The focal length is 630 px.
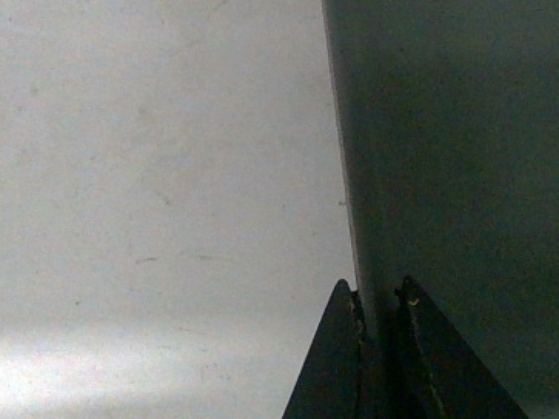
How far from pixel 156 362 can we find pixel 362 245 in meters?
0.084

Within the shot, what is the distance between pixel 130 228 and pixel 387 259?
10.7 centimetres

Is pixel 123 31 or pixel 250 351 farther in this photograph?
pixel 123 31

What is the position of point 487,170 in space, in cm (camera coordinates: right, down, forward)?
(4.0, -0.8, 11.8)

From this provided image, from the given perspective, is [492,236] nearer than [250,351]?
Yes

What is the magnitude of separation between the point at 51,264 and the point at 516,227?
13.6 centimetres

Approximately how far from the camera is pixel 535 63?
130 mm

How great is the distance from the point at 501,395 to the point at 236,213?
134mm

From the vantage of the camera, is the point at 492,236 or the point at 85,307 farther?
the point at 85,307

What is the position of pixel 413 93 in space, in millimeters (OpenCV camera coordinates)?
(28, -24, 126)

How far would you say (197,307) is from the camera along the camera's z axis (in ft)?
0.603

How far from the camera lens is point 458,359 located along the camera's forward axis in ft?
0.256

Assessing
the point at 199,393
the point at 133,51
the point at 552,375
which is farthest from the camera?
the point at 133,51

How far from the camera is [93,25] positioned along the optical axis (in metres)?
0.237

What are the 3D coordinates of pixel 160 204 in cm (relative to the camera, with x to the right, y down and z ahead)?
(-3.7, -0.2, 20.0)

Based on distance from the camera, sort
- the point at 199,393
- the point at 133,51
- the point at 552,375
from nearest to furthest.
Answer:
the point at 552,375 → the point at 199,393 → the point at 133,51

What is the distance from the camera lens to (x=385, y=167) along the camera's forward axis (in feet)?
0.390

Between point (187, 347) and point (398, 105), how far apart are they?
0.309ft

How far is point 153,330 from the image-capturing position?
0.180 meters

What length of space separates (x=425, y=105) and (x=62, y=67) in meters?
0.153

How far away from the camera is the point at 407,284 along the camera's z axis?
0.090m

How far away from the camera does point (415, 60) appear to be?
129 millimetres

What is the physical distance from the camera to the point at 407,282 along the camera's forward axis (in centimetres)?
9.0
